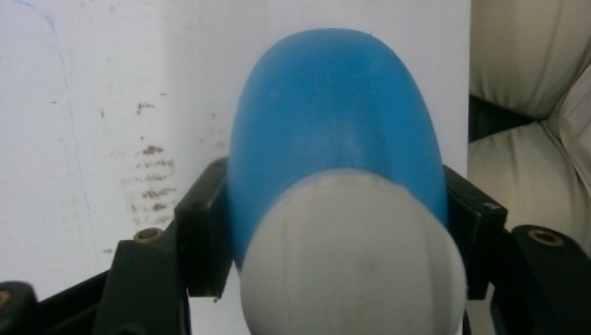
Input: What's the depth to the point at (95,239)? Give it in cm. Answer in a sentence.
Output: Along the camera's viewing axis, the point at (95,239) is 24.9 cm out.
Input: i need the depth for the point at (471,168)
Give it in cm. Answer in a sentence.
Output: Relative to the camera, the point at (471,168) sits at a depth of 38.0 cm.
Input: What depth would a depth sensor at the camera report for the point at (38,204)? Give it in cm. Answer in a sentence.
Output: The camera is separated from the point at (38,204) by 24.7 cm.
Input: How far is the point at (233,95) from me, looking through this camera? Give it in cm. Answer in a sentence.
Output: The scene depth at the point at (233,95) is 22.4 cm.
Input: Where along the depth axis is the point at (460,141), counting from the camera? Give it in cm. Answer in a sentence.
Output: The distance from the camera to the point at (460,141) is 22.2 cm.
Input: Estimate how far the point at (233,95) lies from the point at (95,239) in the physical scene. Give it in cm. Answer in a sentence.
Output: Going straight from the point at (95,239) to the point at (233,95) covers 16.6 cm.
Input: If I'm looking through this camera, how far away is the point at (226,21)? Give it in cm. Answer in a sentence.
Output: The distance from the camera to the point at (226,21) is 21.6 cm.
